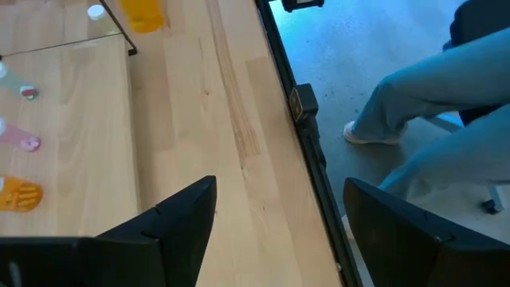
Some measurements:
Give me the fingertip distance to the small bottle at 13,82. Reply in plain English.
The distance separating the small bottle at 13,82 from the fingertips is 0.45 meters.
